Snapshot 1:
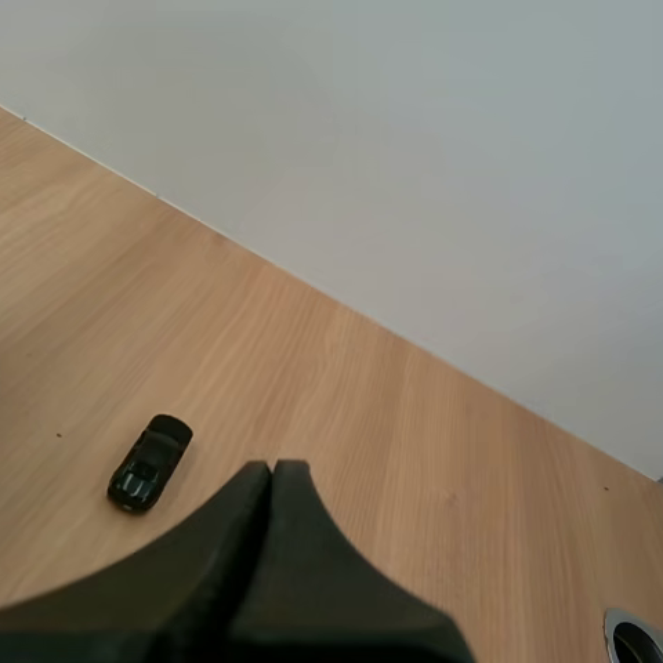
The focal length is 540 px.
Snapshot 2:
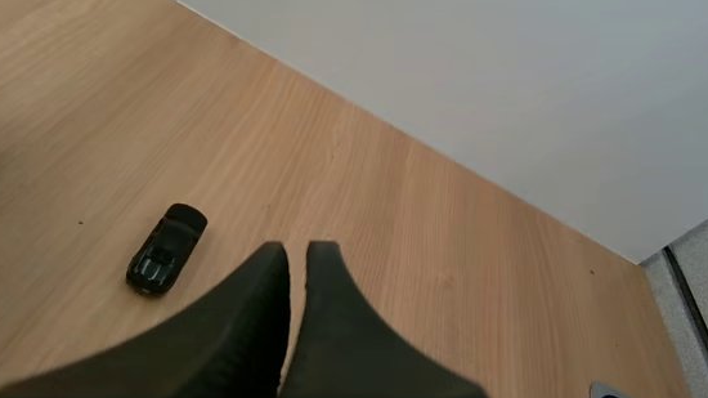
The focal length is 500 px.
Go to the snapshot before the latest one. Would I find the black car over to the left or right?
Left.
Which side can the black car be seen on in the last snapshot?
Left.
